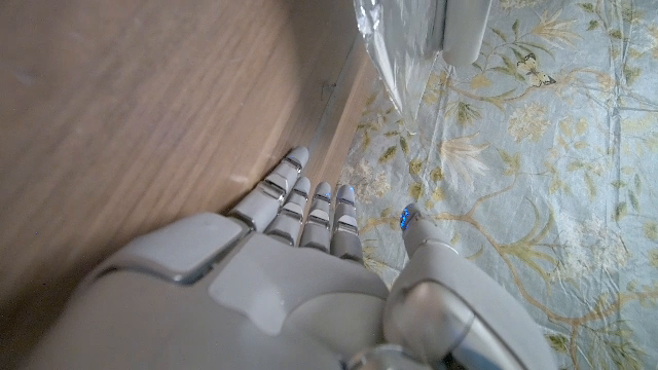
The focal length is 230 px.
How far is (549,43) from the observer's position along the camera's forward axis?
1.717 ft

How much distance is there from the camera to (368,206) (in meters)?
0.475

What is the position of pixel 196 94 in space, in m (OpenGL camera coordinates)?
(-0.046, 0.031, -0.078)

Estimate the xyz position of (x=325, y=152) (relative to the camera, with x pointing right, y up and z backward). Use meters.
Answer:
(-0.010, 0.049, -0.304)

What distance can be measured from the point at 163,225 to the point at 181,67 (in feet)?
0.162

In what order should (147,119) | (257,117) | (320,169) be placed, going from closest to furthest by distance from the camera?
(147,119) → (257,117) → (320,169)

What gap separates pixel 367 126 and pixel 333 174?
183 mm

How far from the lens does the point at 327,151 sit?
31.4 cm

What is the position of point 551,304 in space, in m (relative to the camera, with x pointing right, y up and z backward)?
(0.383, -0.181, -0.400)

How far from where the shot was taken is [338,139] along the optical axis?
366mm

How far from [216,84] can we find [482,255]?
49.2 cm

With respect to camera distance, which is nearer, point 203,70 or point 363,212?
point 203,70

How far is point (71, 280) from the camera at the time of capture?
5.8cm

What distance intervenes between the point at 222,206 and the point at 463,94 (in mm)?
574

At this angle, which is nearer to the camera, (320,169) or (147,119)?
(147,119)

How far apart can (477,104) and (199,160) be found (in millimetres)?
578

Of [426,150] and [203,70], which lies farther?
[426,150]

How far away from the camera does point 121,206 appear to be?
0.064 m

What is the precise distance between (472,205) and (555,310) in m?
0.209

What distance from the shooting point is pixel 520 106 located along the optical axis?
0.484 m

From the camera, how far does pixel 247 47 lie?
3.74 inches

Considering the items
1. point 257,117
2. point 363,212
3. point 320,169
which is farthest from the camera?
point 363,212

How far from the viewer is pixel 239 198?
11.9 cm
